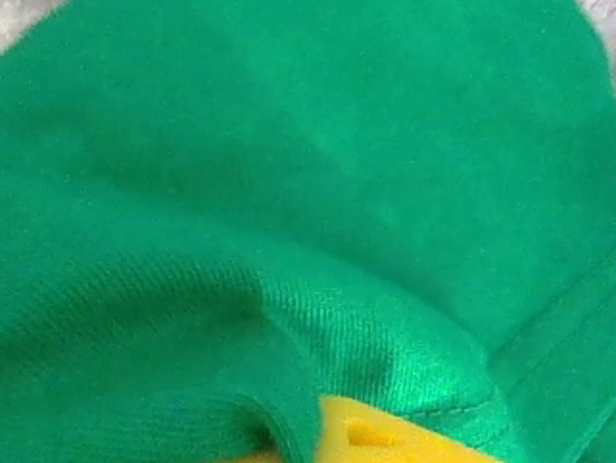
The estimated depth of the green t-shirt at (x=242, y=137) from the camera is 11.6 cm.
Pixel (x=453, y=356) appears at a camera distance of 11.9 cm.
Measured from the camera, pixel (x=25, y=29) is 10.9 cm away.
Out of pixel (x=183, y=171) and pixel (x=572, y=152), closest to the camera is pixel (x=183, y=171).
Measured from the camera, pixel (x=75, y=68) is 10.5 cm away.
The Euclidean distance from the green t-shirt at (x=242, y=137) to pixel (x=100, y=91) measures 2.3 cm.
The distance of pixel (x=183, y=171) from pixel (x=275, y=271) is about 2.1 cm.
